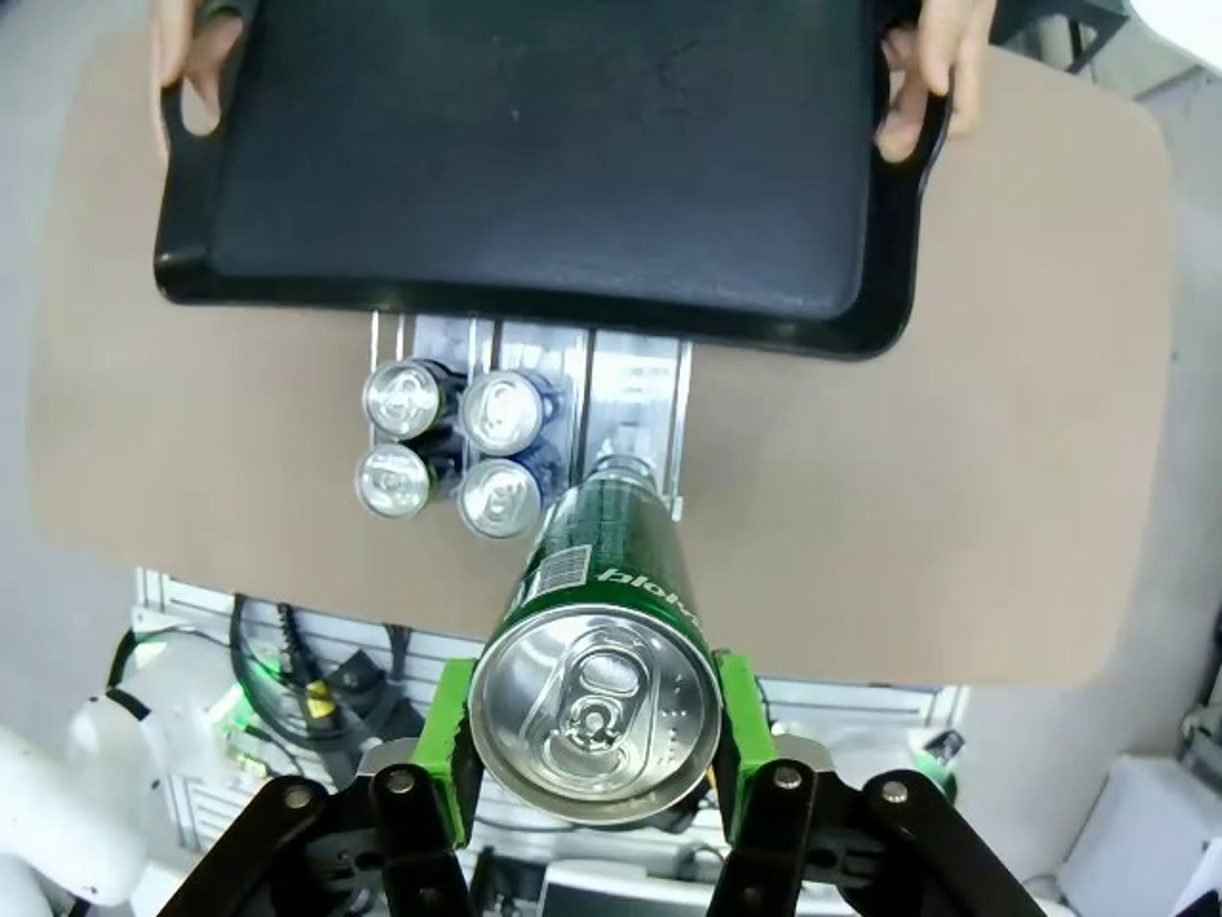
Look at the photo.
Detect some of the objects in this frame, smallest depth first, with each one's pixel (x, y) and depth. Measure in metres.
1. silver beverage can: [503, 413]; 0.415 m
2. silver beverage can: [497, 497]; 0.423 m
3. silver beverage can: [411, 398]; 0.434 m
4. silver beverage can: [392, 480]; 0.443 m

